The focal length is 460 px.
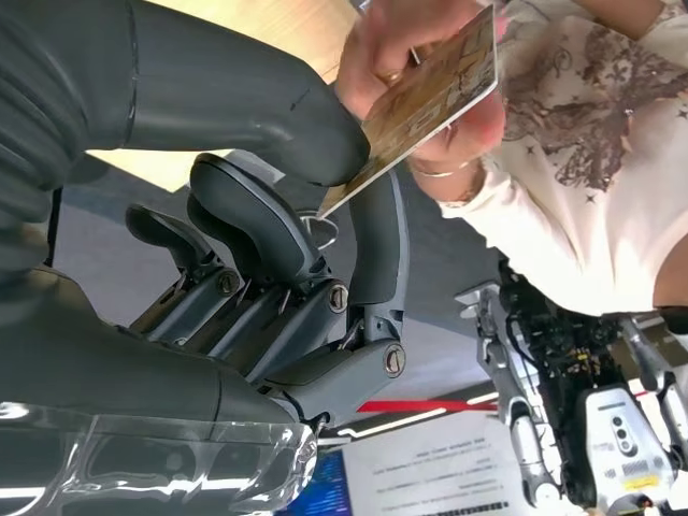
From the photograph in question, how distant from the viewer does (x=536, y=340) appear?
5.802 feet

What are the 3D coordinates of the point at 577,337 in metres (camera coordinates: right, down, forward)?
(0.885, 0.299, 1.701)

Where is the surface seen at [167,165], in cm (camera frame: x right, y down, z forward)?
(-23.9, -12.6, 64.0)

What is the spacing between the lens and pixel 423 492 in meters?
6.44

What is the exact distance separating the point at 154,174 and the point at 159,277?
203.0 centimetres

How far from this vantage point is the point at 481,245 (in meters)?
2.80

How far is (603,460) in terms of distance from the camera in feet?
4.80

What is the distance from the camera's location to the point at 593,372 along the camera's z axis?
5.481ft

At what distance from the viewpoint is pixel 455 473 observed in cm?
632.1

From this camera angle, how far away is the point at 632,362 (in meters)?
1.72

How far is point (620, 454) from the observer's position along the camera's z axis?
1461 millimetres

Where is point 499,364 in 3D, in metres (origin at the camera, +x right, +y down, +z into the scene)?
(0.601, 0.413, 1.755)

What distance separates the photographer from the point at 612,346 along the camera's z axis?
5.584 feet
